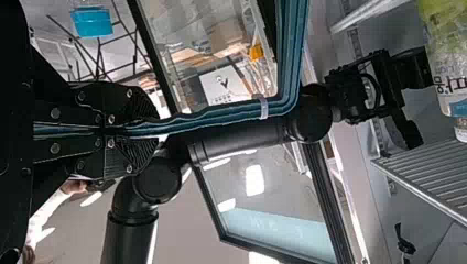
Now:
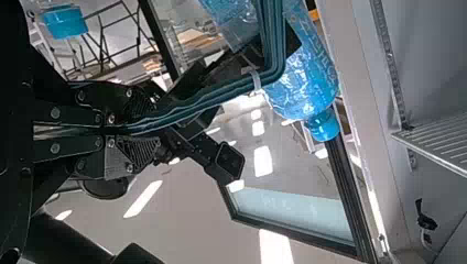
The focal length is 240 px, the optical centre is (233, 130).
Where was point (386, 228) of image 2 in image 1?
[368, 250]
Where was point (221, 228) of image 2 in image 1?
[210, 248]
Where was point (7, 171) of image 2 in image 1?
on the gripper
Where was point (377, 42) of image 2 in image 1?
hidden
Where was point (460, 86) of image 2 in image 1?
[431, 118]
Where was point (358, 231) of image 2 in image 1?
[342, 254]
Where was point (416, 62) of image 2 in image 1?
hidden
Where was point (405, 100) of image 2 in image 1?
[383, 129]
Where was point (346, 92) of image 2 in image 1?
hidden
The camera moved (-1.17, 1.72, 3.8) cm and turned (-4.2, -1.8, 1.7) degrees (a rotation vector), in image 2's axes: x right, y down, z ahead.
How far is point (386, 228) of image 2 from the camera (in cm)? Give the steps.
Match in image 1: (368, 250)
Lens distortion: small
Corrected for the turn = (368, 250) rotated by (4.2, 1.8, -1.7) degrees = (377, 227)
Parallax in x = 377 - 386 = -9 px, too small to triangulate
Estimated depth ~ 92.0 cm
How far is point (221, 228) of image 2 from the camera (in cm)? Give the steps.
Match in image 1: (210, 248)
Lens distortion: small
Corrected for the turn = (210, 248) rotated by (4.2, 1.8, -1.7) degrees = (221, 227)
Parallax in y = 227 - 228 = -1 px, too small to triangulate
Estimated depth ~ 271.8 cm
